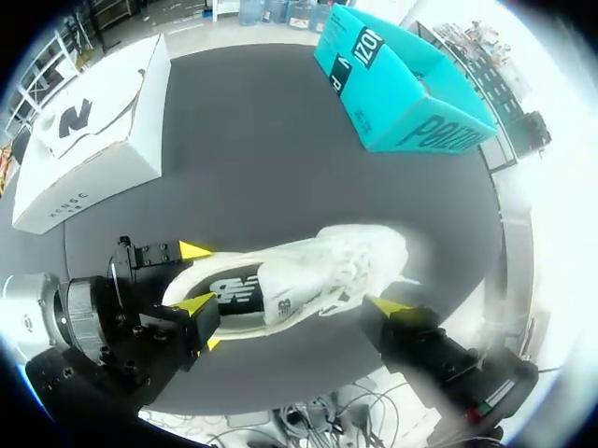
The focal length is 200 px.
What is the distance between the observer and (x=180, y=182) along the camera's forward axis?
0.234 metres

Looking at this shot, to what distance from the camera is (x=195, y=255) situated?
19.2 cm

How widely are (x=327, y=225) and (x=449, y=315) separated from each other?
365 millimetres

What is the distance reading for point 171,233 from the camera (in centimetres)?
22.2

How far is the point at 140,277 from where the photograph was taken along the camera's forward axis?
20.3 centimetres

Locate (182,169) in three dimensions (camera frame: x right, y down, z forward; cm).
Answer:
(-15.3, -7.9, 23.7)

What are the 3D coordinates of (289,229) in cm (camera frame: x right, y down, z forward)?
(-0.5, 0.3, 25.5)

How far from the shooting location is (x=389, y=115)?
21.7cm

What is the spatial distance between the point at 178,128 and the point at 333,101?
10.66 inches

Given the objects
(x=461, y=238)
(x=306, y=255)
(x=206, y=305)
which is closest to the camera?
(x=206, y=305)

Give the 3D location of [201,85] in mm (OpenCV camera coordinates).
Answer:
(-165, -255, 261)

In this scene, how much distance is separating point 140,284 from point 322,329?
260 mm

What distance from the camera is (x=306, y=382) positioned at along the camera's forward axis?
0.748ft

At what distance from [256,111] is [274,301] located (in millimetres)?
275

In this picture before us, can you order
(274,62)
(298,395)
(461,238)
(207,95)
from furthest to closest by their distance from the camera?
(461,238) > (274,62) > (207,95) > (298,395)

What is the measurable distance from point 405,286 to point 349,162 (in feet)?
0.731

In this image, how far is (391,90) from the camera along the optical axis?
0.192m

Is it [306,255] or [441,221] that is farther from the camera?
[441,221]

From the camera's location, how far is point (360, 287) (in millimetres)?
184

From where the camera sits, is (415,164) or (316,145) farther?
(415,164)

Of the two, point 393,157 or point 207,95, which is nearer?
point 207,95

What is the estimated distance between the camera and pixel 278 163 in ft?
0.871

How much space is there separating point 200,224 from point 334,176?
19.7cm
